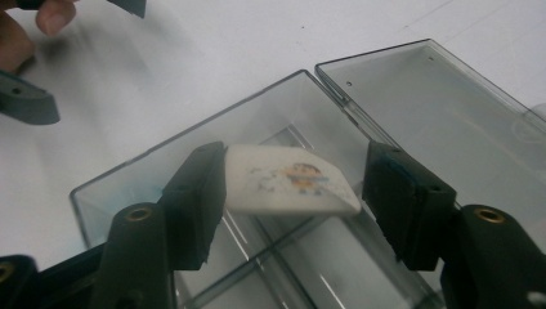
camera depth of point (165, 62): 20.9 centimeters
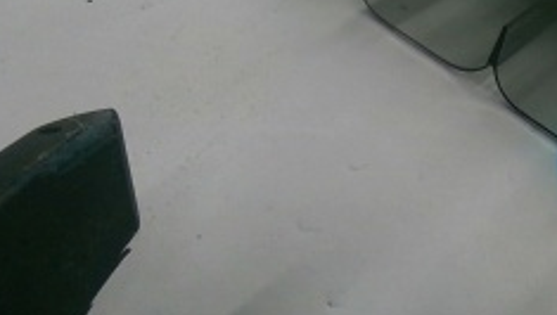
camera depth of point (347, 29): 18.2 centimeters
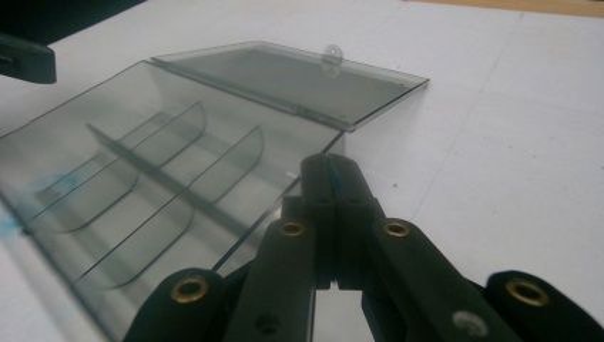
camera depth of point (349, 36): 32.0 centimeters
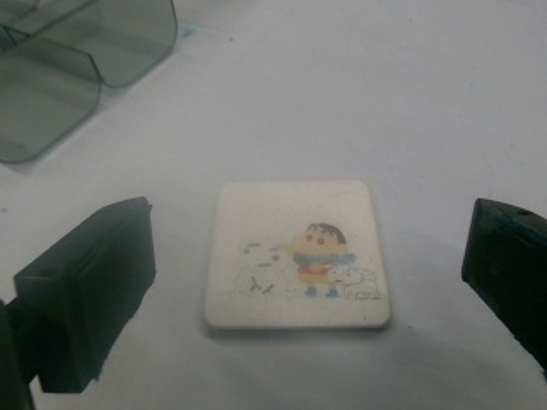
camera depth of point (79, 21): 24.4 centimeters
